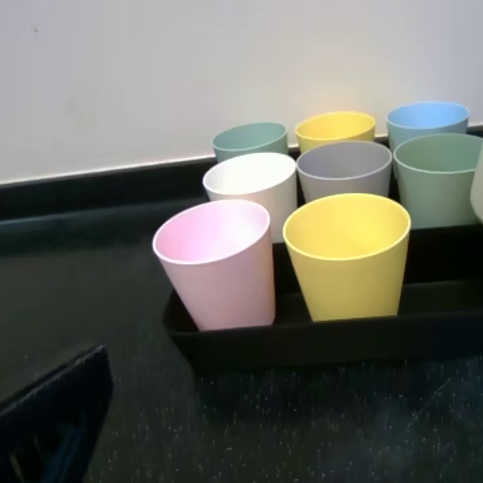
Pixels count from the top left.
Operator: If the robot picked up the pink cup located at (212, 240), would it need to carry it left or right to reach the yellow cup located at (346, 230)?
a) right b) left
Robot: a
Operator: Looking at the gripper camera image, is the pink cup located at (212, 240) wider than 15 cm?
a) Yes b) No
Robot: b
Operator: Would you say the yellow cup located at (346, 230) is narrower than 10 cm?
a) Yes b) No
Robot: a
